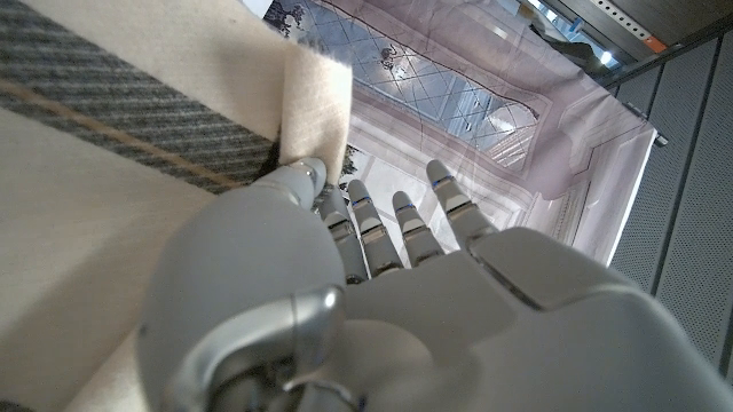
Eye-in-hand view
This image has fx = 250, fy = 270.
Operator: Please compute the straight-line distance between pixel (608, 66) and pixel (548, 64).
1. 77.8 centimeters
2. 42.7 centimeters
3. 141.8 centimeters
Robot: 3
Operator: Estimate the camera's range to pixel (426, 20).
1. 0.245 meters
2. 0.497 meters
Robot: 2
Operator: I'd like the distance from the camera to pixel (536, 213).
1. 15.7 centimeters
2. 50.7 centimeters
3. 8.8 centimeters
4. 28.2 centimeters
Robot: 2
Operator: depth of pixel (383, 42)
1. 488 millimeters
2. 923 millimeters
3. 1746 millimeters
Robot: 1
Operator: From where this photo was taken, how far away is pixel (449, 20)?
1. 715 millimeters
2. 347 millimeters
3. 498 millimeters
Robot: 3
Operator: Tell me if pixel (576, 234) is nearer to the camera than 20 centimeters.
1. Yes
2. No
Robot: 2
